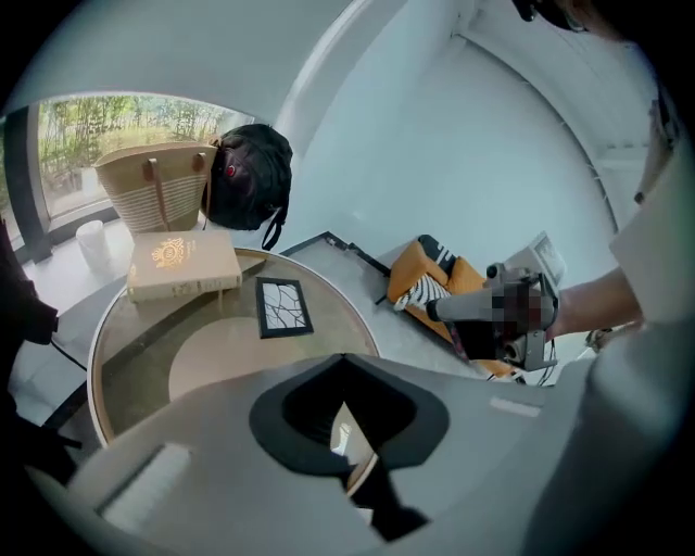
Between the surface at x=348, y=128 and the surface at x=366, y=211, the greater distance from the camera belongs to the surface at x=366, y=211.
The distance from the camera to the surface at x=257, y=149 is 364 mm.
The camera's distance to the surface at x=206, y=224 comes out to 468 mm.
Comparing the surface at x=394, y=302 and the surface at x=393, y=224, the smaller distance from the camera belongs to the surface at x=394, y=302.
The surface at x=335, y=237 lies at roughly 1741 mm from the camera.
